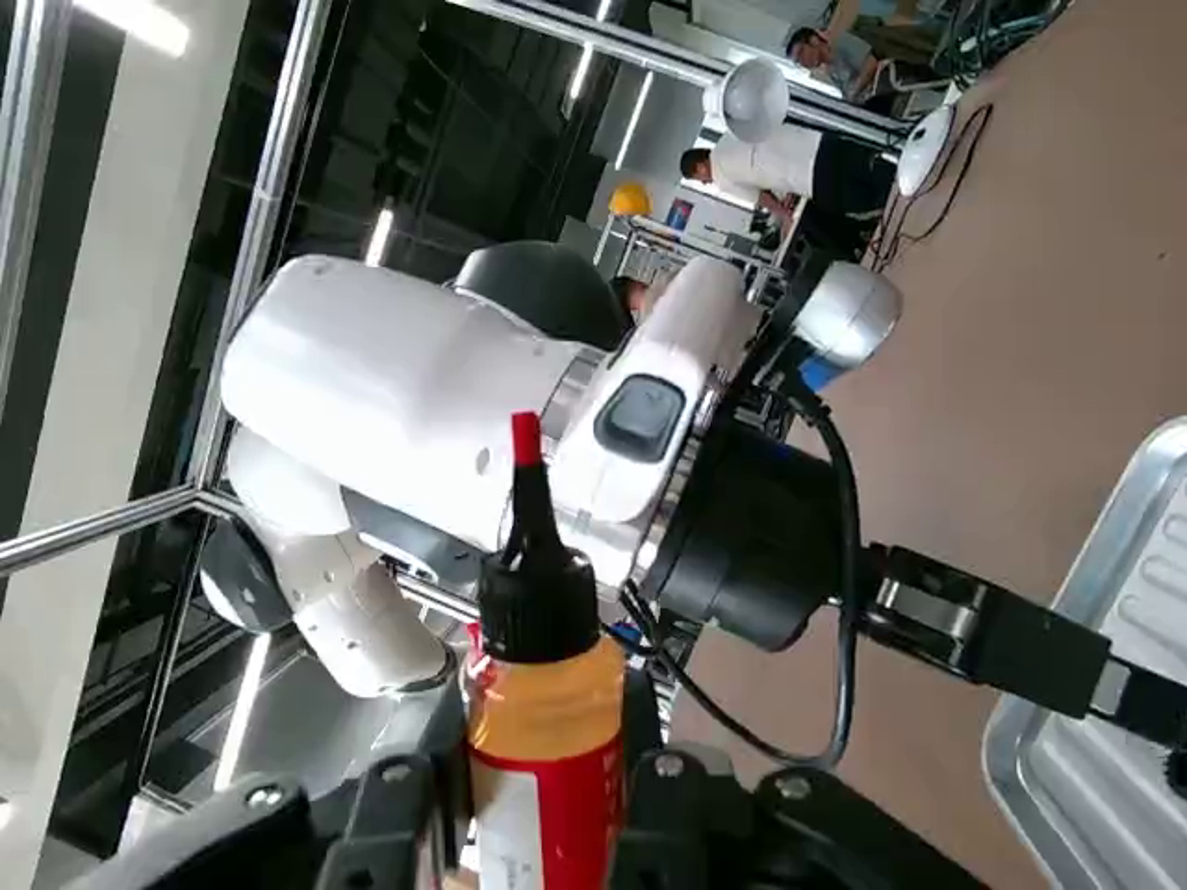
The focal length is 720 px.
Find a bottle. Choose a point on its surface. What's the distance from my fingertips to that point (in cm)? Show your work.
Where the fingertips would meet: pixel (556, 699), depth ≈ 15.6 cm
Bottle: pixel (542, 677), depth ≈ 12.3 cm
Forward = object depth - fingertip depth = 12.3 - 15.6 = -3.3 cm
Right of the fingertips ≈ -0.1 cm
Down from the fingertips ≈ -1.5 cm
Total distance = sqrt(forward^2 + right^2 + down^2) = sqrt((-3.3)^2 + (-0.1)^2 + (-1.5)^2) = 3.6 cm
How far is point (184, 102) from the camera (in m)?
2.460
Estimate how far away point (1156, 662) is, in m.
0.293
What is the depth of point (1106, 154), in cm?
52.4
